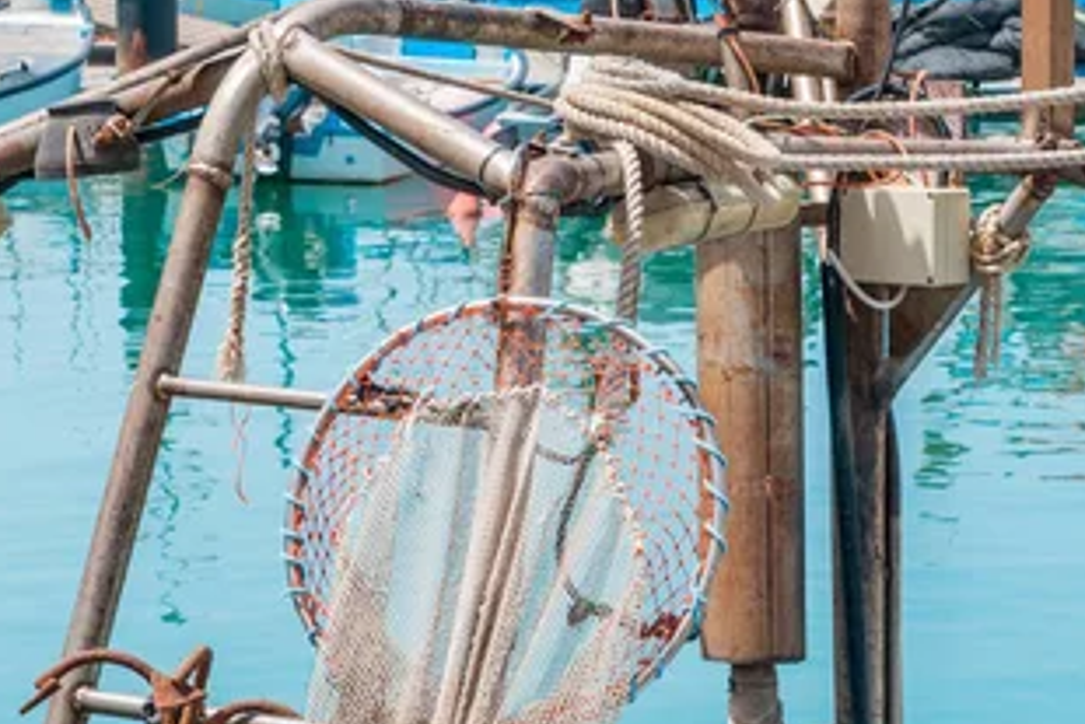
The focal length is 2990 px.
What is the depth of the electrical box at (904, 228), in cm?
569.9
